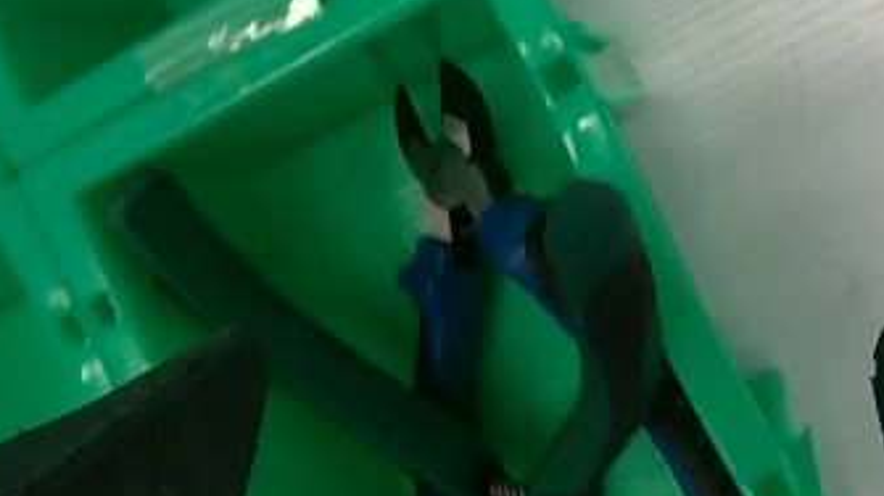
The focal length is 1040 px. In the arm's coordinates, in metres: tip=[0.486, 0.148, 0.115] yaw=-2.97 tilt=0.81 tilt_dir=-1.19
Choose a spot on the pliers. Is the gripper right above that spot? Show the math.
Pliers: at (587, 294)
Where the gripper would land: (599, 330)
Offset right in the picture ≈ -0.001 m
Offset up in the picture ≈ 0.006 m
Picture right, in the arm's axes = (cos(yaw), sin(yaw)) = (cos(-2.97), sin(-2.97)) = (-0.985, -0.171)
Picture up, in the arm's axes = (-sin(yaw), cos(yaw)) = (0.171, -0.985)
Move = offset right × picture right + offset up × picture up = -0.001 × (-0.985, -0.171) + 0.006 × (0.171, -0.985) = (0.002, -0.006) m
Goal = tip + move = (0.486, 0.148) + (0.002, -0.006) = (0.488, 0.142) m
Distance to move = √(0.002² + (-0.006)²) = 0.006 m
Lined up (within 0.02 m)? 0.006 < 0.02, so yes
